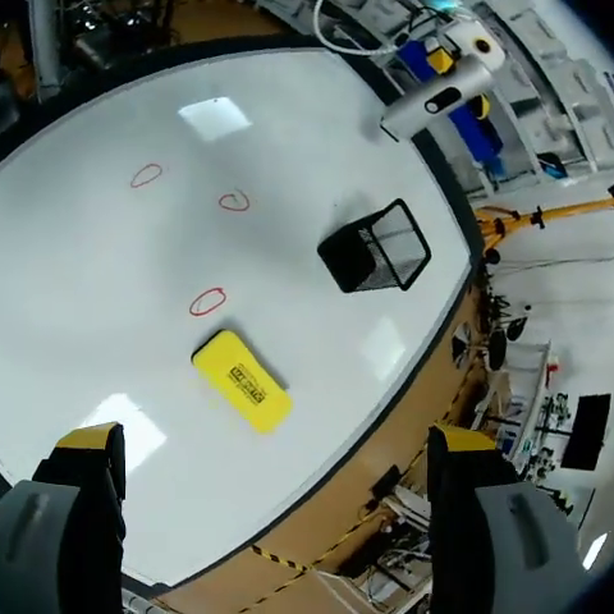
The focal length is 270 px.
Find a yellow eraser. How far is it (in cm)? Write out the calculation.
Pixel: (228, 365)
Edge pixels: (225, 398), (262, 366)
Size in the image = √((262 − 225)² + (398 − 366)²) = 49 px
Physical size ≈ 4.8 cm
Distance from the camera = focal length × physical size ÷ size in the image = 270 × 4.8 ÷ 49 = 26.4 cm
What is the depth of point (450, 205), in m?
0.47
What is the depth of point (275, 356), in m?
0.30
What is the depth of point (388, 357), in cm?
36.5
